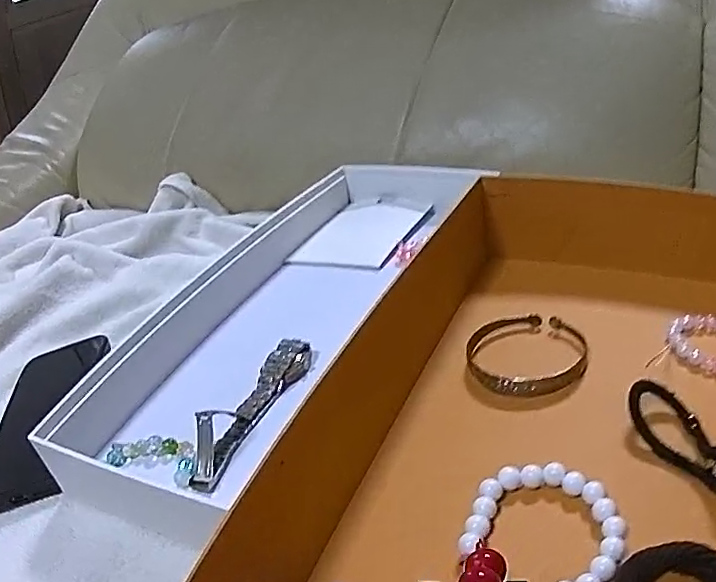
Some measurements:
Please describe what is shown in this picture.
The picture shows a white box and an orange-brown box holding bracelets and other jewellery, with a dark phone-like object and a white cloth nearby and a pale sofa behind them.
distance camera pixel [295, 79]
about 23.0 inches
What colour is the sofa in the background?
The sofa is a pale greenish beige.
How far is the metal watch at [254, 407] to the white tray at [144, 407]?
about 2.9 inches
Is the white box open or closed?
The white box is open.
